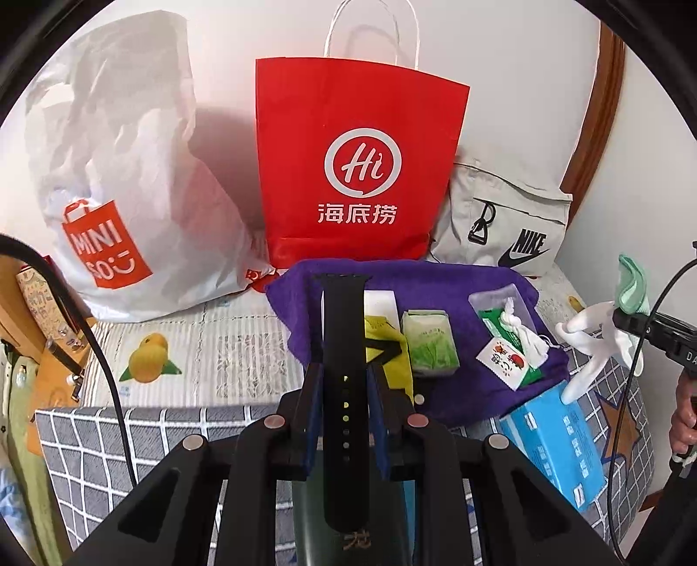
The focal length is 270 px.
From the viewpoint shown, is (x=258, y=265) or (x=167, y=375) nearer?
(x=167, y=375)

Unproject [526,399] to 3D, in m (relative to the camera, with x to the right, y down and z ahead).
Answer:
(0.195, 0.104, 0.224)

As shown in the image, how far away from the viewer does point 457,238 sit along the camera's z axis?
0.364 metres

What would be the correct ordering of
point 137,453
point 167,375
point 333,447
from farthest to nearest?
point 167,375, point 137,453, point 333,447

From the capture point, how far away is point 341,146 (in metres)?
0.245

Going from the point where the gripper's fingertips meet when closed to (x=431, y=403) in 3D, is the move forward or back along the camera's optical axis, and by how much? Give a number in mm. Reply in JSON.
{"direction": "forward", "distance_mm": 119}

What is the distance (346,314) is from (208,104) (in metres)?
0.364

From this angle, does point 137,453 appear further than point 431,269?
No

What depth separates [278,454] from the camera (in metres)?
0.069

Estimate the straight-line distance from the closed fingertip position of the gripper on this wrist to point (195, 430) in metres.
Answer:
0.170

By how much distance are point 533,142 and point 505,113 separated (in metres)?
0.120

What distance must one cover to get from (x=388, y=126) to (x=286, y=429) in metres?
0.279

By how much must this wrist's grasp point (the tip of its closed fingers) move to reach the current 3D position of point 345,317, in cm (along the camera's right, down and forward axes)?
(0.1, -2.7, 0.6)

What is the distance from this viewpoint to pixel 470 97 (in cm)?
32.3

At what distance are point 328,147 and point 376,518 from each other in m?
0.326

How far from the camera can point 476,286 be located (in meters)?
0.369

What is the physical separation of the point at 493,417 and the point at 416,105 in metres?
0.349

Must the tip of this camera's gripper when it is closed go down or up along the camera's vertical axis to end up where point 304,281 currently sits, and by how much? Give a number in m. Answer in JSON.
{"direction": "up", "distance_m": 0.059}

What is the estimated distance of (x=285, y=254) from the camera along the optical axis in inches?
13.72

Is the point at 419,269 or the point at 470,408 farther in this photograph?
the point at 419,269

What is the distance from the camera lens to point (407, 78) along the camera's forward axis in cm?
19.2

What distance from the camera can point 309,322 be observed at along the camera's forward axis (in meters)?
0.273

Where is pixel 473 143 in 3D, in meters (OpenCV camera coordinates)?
(0.242, -0.298, 0.395)

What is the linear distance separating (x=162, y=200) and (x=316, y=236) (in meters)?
0.198

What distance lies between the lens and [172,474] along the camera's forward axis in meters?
0.051

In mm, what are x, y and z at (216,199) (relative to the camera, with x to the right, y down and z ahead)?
(-135, -110, 247)

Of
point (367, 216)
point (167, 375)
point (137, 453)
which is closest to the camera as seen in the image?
point (137, 453)
